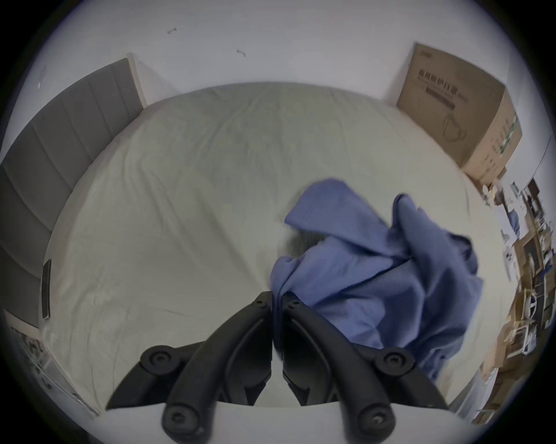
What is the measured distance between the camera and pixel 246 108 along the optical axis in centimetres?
38.1

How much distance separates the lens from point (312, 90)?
1.773 feet

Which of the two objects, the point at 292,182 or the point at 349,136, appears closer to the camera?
the point at 292,182

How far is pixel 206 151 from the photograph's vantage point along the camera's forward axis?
26.4 centimetres

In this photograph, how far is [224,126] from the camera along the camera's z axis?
0.32 meters

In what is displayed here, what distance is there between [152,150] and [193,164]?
0.16m

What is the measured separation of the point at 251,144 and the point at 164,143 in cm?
21.3

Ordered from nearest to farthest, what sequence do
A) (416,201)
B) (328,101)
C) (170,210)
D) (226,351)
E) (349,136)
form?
1. (226,351)
2. (170,210)
3. (416,201)
4. (349,136)
5. (328,101)

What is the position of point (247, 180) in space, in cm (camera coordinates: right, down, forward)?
(-4.4, -6.0, 22.6)

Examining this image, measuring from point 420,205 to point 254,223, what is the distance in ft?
0.95

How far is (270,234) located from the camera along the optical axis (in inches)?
7.25

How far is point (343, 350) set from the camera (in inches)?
1.84

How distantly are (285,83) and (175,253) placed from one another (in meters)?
0.83

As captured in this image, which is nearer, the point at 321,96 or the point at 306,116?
the point at 306,116

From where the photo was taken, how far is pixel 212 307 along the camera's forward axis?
0.456 feet

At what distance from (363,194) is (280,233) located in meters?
0.14

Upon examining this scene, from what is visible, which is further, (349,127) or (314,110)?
(314,110)

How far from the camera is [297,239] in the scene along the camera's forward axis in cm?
18.2

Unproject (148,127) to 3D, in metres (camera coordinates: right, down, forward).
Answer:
(-0.425, -0.313, 0.364)

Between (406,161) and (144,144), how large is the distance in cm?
64.8

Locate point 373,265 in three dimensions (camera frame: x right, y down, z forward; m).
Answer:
(0.095, 0.043, 0.143)

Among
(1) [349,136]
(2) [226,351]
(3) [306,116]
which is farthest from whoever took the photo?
(3) [306,116]

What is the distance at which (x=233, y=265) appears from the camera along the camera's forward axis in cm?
16.3
